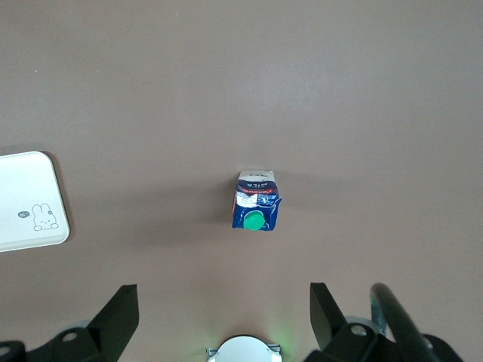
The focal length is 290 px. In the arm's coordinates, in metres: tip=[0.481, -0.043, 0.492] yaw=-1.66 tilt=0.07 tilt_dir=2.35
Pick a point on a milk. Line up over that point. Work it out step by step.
Milk: pixel (256, 204)
Spot straight below the gripper: (245, 177)
Offset right in the image: about 0.020 m
Offset up in the image: about -0.025 m
Image right, in the arm's axes = (cos(yaw), sin(yaw)) = (cos(-1.66), sin(-1.66)) = (-0.089, -0.996)
Image up, in the arm's axes = (-sin(yaw), cos(yaw)) = (0.996, -0.089)
Move = offset right * image right + offset up * image up = 0.020 * (-0.089, -0.996) + (-0.025) * (0.996, -0.089) = (-0.027, -0.018) m
Goal = tip + move = (0.481, -0.043) + (-0.027, -0.018) = (0.454, -0.061) m
Length of the move = sqrt((-0.027)^2 + (-0.018)^2) = 0.032 m
Lined up to begin with (within 0.02 m)? 0.032 >= 0.02, so no
